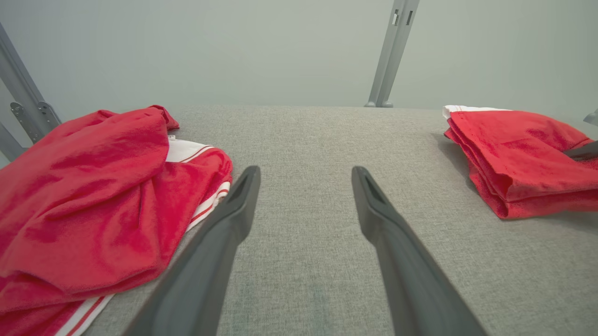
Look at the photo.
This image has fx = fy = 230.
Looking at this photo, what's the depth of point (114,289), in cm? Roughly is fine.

14 cm

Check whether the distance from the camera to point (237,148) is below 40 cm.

yes

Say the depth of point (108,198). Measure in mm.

154 mm

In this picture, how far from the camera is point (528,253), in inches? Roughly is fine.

7 in

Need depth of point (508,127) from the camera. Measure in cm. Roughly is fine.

25 cm

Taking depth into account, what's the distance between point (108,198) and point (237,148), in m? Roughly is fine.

0.14 m

